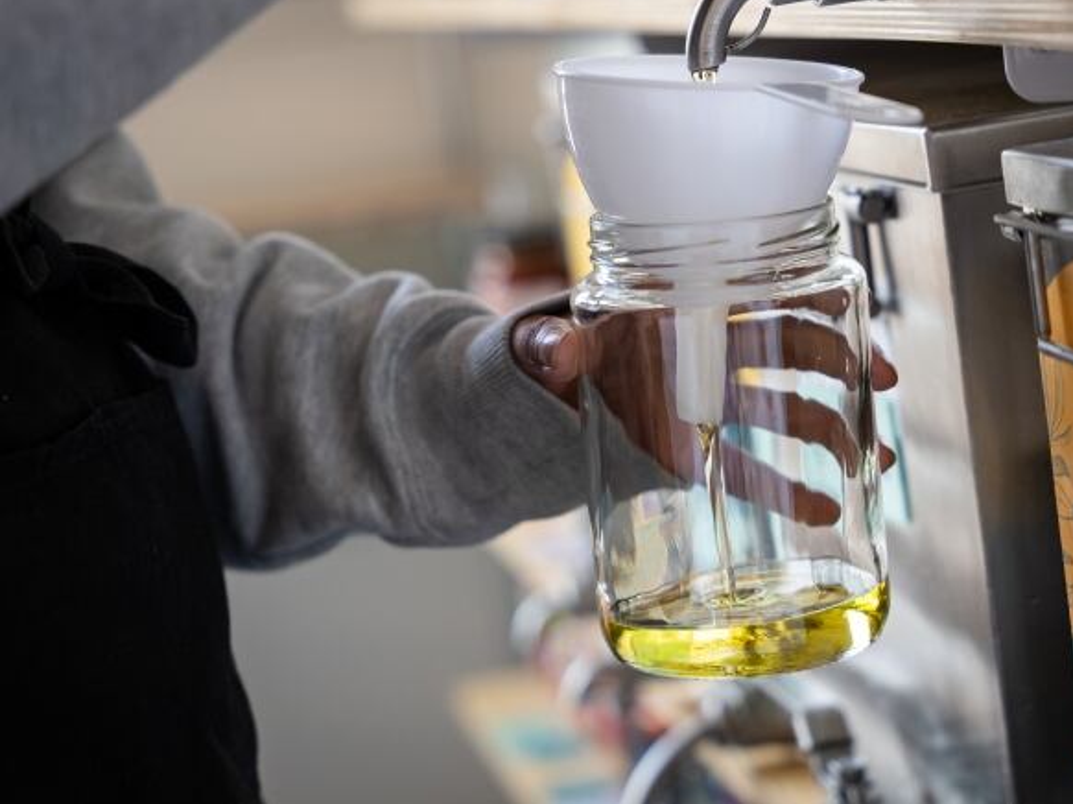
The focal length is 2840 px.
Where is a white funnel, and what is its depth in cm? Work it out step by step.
Position in the image: (710, 163)
Edge pixels: (681, 417), (743, 59)
Size in the image = sqrt((743 - 681)**2 + (417 - 59)**2) = 363 px
Real size ~ 14.1 cm
Distance from the camera = focal length * real size / size in the image = 2840 * 14.1 / 363 = 110.3 cm
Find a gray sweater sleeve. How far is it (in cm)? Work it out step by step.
Position in the image: (332, 384)
Edge pixels: (41, 192), (550, 513)
Size in the image = sqrt((550 - 41)**2 + (513 - 192)**2) = 602 px
Real size ~ 31.1 cm
Distance from the camera = focal length * real size / size in the image = 2840 * 31.1 / 602 = 146.7 cm
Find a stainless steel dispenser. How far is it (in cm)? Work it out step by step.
Position in the image: (961, 454)
Edge pixels: (961, 50), (966, 797)
Size in the image = sqrt((966 - 961)**2 + (797 - 50)**2) = 747 px
Real size ~ 33.5 cm
Distance from the camera = focal length * real size / size in the image = 2840 * 33.5 / 747 = 127.4 cm
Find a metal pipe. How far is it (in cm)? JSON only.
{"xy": [723, 11], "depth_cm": 116.6}
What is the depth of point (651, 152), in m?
1.095
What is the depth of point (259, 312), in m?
1.486
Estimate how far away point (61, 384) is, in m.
1.323
